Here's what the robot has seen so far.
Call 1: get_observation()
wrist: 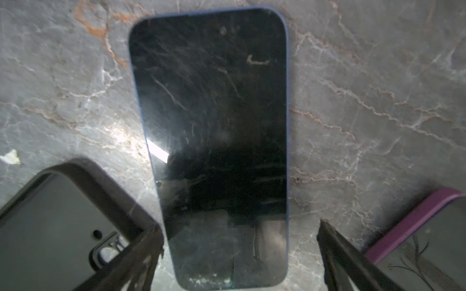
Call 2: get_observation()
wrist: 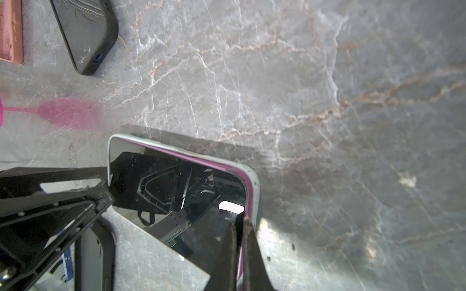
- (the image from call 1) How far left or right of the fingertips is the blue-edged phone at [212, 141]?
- The lateral move that lines the hand up with the blue-edged phone at [212, 141] is 1.3 centimetres left.
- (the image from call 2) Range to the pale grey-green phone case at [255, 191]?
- The z-distance from the camera to the pale grey-green phone case at [255, 191] is 10.5 centimetres.
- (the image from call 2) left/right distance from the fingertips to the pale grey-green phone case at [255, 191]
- Lining my fingers up with the pale grey-green phone case at [255, 191] takes a sideways move of 1.2 centimetres right.
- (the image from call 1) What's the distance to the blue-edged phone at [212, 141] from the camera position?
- The camera sees the blue-edged phone at [212, 141] at a depth of 8.5 centimetres.
